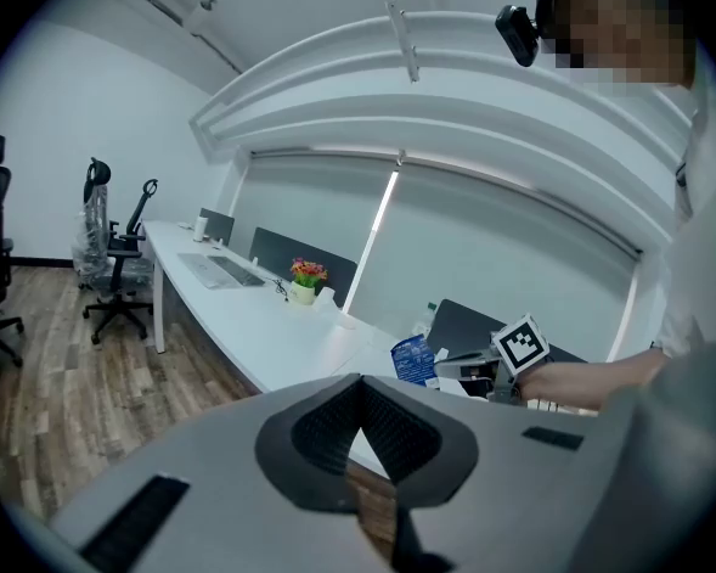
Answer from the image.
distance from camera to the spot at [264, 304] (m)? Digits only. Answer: 0.653
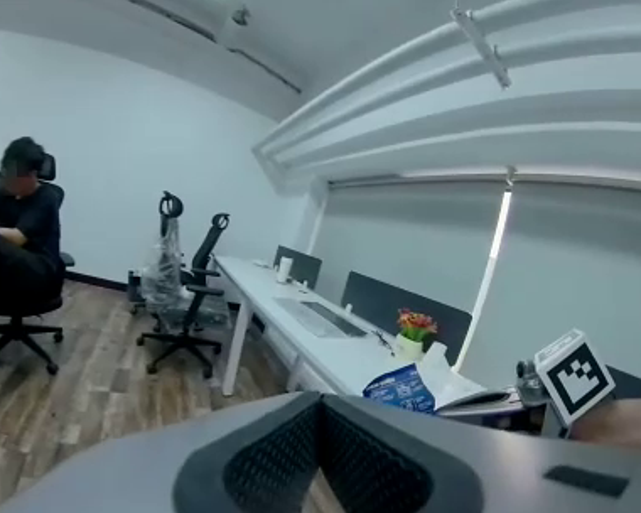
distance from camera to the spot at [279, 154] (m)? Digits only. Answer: 3.059
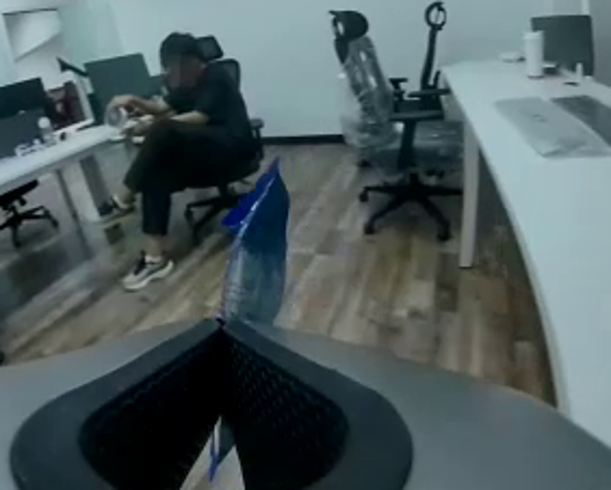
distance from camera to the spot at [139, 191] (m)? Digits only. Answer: 1.485
